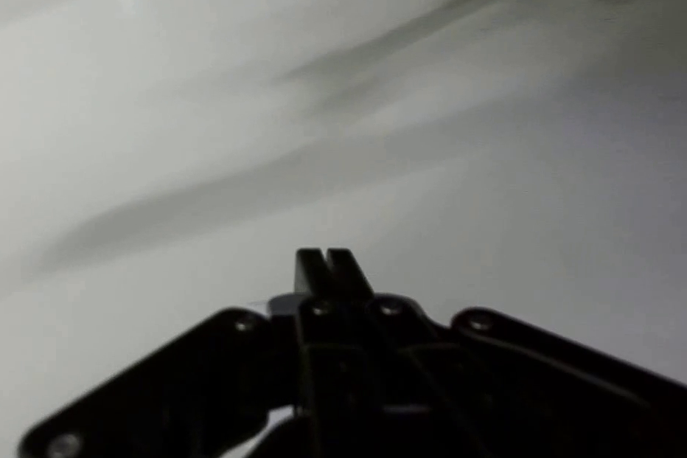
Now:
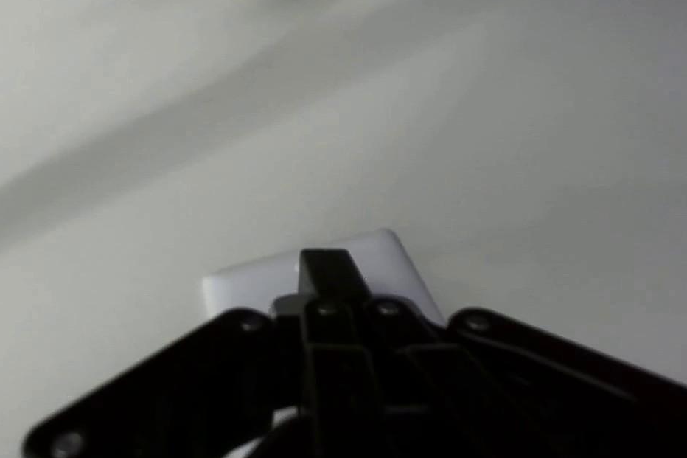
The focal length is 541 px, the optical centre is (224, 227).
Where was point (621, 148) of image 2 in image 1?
[529, 264]
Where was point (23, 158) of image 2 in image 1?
[109, 200]
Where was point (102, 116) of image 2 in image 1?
[170, 178]
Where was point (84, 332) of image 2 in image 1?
[147, 328]
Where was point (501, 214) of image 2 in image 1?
[440, 295]
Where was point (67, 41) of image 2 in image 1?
[147, 115]
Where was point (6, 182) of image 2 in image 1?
[96, 215]
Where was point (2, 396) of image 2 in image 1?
[87, 360]
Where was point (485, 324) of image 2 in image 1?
on the gripper
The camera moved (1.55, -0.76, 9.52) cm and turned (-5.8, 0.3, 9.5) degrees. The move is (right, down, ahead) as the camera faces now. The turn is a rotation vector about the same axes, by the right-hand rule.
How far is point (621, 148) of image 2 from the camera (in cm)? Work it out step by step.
Same point in image 1: (529, 264)
Lens distortion: small
Without the rotation = (529, 264) rotated by (5.8, -0.3, -9.5) degrees = (524, 159)
Disparity in x = 524 - 621 = -97 px
Pixels from centre = 524 - 224 = 300 px
Depth = (focal length * move right - pixels from centre * move ahead) / disparity = (541 * 1.55 - 300 * 9.52) / (-97) = (838.55 - 2856) / (-97) = -2017.45 / (-97) = 20.8 cm
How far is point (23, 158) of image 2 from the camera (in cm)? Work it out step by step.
Same point in image 1: (109, 200)
Lens distortion: small
Without the rotation = (109, 200) rotated by (5.8, -0.3, -9.5) degrees = (98, 165)
Disparity in x = 98 - 23 = 75 px
Pixels from centre = 98 - 224 = -126 px
Depth = (focal length * move right - pixels from centre * move ahead) / disparity = (541 * 1.55 - (-126) * 9.52) / 75 = (838.55 - (-1199.52)) / 75 = 2038.07 / 75 = 27.2 cm
